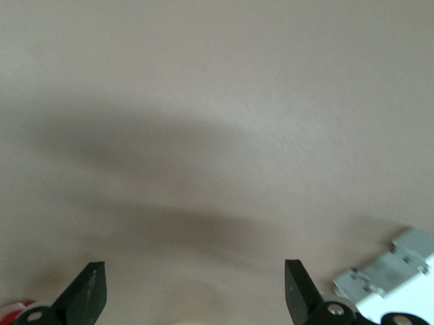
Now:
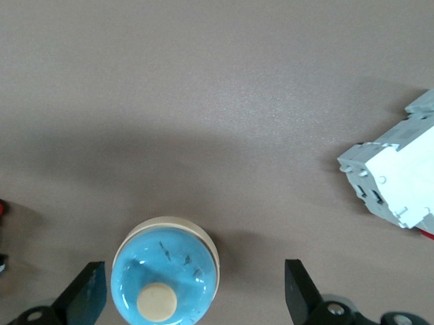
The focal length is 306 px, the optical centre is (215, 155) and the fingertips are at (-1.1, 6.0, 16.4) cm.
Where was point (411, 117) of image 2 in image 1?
[396, 252]
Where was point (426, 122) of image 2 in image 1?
[407, 268]
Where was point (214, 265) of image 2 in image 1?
out of view
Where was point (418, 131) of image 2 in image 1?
[400, 278]
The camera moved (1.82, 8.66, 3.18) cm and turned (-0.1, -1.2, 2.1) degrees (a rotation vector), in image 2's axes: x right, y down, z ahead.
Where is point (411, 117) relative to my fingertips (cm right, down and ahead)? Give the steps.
In image 1: (396, 252)
Lens distortion: small
Without the rotation = (396, 252) rotated by (0.1, 1.2, -2.1) degrees = (408, 246)
Parallax in y = 246 - 117 = 129 px
Pixels from centre = 246 - 155 = 91 px
Depth = (focal length · move down - pixels from centre · move ahead) / parallax = (306 · 8.66 - 91 · 3.18) / 129 = (2649.96 - 289.38) / 129 = 2360.58 / 129 = 18.3 cm
Right of the camera ≈ 11.9 cm
Down from the camera ≈ -2.3 cm
From the fingertips = (right, down, depth) - fingertips = (11.9, -2.3, 18.3) - (-1.1, 6.0, 16.4) = (13.0, -8.3, 1.9) cm
Would closing now pinch that exact spot? no
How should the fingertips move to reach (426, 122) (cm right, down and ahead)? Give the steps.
In image 1: (407, 268)
Lens distortion: small
Without the rotation = (407, 268) rotated by (0.1, 1.2, -2.1) degrees = (420, 262)
Parallax in y = 262 - 122 = 140 px
Pixels from centre = 262 - 155 = 107 px
Depth = (focal length · move down - pixels from centre · move ahead) / parallax = (306 · 8.66 - 107 · 3.18) / 140 = (2649.96 - 340.26) / 140 = 2309.7 / 140 = 16.5 cm
Right of the camera ≈ 11.6 cm
Down from the camera ≈ -1.8 cm
From the fingertips = (right, down, depth) - fingertips = (11.6, -1.8, 16.5) - (-1.1, 6.0, 16.4) = (12.7, -7.8, 0.1) cm
Would closing now pinch that exact spot? no
